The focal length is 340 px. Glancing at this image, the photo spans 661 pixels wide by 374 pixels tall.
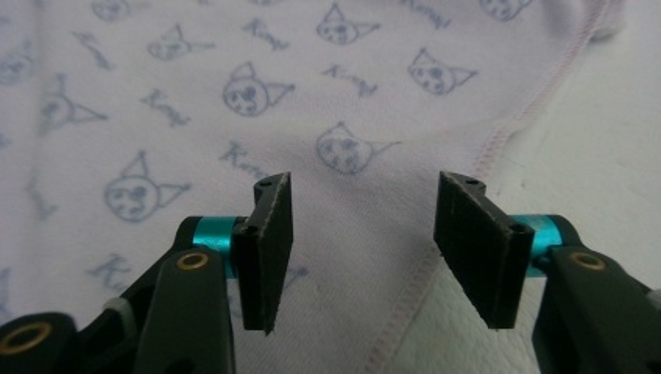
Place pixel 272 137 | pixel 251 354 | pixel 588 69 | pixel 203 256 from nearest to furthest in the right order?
pixel 203 256
pixel 251 354
pixel 272 137
pixel 588 69

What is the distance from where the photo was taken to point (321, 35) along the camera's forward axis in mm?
166

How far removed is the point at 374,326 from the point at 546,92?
0.405 ft

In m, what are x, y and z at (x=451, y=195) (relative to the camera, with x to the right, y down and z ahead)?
(0.030, 0.002, 0.085)

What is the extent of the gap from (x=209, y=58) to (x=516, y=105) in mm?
142

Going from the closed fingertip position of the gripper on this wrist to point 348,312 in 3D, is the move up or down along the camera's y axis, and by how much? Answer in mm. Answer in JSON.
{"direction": "down", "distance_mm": 32}

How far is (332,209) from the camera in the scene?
10.6 centimetres

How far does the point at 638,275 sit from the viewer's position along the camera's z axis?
4.19 inches

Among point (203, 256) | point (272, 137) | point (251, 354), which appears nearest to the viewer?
point (203, 256)

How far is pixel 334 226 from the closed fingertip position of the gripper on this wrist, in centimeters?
1.5

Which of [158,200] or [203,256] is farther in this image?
[158,200]

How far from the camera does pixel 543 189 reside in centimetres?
12.2

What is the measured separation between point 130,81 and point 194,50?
0.111 ft

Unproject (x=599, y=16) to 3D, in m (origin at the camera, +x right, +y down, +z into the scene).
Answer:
(0.137, -0.086, 0.171)

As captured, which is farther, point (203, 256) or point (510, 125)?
point (510, 125)

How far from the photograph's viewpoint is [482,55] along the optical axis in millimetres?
157

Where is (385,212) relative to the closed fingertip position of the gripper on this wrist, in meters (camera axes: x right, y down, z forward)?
(0.009, 0.002, -0.001)

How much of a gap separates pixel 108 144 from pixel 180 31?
0.075m

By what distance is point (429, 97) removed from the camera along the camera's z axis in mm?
144

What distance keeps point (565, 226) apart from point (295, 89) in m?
0.109

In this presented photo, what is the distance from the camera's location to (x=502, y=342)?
9.8 cm

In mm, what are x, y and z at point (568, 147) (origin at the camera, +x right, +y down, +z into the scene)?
(93, -15, 131)

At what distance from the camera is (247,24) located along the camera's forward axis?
174 millimetres

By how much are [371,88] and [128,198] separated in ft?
0.331

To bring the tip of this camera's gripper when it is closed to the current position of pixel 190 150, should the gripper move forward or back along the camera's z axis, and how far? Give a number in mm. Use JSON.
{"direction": "forward", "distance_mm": 19}

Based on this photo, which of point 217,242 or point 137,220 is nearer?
point 217,242

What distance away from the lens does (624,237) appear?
4.44 inches
